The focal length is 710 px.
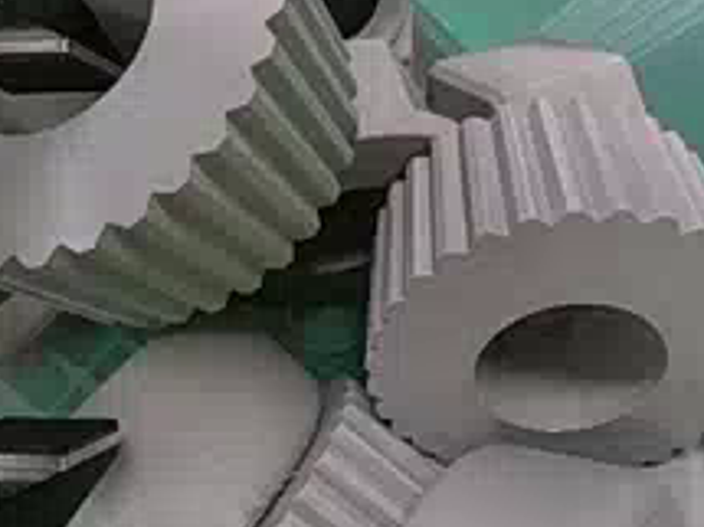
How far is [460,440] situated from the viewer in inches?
7.81

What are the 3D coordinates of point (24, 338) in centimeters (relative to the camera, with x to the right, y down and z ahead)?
(-9.2, 2.1, 21.0)

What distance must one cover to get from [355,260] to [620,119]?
0.10 m

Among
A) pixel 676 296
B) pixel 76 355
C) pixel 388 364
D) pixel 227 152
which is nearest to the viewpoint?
pixel 227 152

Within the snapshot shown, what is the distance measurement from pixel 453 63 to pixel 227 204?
0.404 ft

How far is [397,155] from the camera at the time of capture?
0.20m

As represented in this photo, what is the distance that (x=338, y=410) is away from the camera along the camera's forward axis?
0.20 meters

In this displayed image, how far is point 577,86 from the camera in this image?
0.21m

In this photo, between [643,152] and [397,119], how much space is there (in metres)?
0.07

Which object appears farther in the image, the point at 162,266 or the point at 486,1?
the point at 486,1

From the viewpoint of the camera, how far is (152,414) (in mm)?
178

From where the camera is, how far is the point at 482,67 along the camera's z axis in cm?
22.9

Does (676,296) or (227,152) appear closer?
(227,152)

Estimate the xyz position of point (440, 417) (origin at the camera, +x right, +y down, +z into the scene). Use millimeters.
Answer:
(24, 42, 192)

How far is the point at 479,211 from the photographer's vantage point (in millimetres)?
157

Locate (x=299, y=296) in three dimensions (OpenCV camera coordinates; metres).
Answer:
(-0.018, 0.012, 0.261)

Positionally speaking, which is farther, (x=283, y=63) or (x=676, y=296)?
(x=676, y=296)

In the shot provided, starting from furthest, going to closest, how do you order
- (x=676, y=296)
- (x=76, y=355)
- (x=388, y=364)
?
(x=76, y=355), (x=388, y=364), (x=676, y=296)

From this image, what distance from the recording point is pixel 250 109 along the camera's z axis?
0.13 meters

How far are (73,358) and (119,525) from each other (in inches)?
4.00

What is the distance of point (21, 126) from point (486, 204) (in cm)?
10.0

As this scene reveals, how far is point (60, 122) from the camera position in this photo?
0.16 meters

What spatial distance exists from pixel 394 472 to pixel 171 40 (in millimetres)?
118
